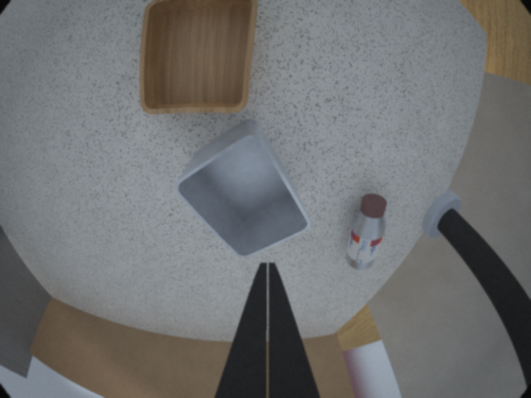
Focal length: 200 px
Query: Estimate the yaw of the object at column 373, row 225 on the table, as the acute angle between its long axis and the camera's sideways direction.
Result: 82 degrees
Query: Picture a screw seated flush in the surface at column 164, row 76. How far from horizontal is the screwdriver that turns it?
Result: 90 degrees
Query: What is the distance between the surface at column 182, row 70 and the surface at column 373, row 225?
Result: 24.0 centimeters
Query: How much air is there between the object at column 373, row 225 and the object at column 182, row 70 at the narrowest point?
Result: 15.5 centimeters
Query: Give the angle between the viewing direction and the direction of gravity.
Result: 33 degrees
